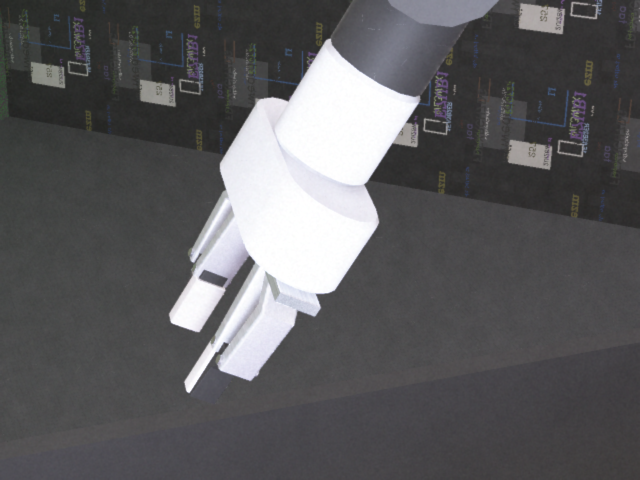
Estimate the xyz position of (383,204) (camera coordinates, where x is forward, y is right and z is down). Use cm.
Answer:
(377.5, 16.4, -9.2)

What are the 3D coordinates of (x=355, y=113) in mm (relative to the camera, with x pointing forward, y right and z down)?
(652, 16, -56)

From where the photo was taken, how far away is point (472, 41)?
3.65 m

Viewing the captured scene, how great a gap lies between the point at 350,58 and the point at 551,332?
8.488 ft

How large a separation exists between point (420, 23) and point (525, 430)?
0.52 meters

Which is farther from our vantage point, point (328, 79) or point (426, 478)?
point (426, 478)

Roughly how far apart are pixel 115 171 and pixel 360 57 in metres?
3.35

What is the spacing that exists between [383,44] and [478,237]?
9.800ft

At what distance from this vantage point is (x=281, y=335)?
0.67 meters

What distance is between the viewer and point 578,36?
3533mm

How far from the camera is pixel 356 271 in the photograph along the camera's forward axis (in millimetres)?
3423

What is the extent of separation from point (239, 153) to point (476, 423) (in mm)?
434

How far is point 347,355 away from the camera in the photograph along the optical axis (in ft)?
10.06

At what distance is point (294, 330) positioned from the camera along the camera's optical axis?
124.43 inches

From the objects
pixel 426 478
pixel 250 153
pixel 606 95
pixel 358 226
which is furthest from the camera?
pixel 606 95

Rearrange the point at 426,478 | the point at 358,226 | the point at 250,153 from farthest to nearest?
the point at 426,478, the point at 250,153, the point at 358,226

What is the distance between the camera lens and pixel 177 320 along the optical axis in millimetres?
752

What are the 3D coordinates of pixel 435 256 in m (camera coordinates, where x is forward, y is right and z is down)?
(3.503, 0.277, 0.040)

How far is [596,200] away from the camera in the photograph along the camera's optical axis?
144.99 inches

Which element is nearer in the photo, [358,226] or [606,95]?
[358,226]

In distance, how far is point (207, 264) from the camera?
2.429 feet

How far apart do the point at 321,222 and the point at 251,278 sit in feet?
0.19

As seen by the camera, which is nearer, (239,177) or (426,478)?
(239,177)
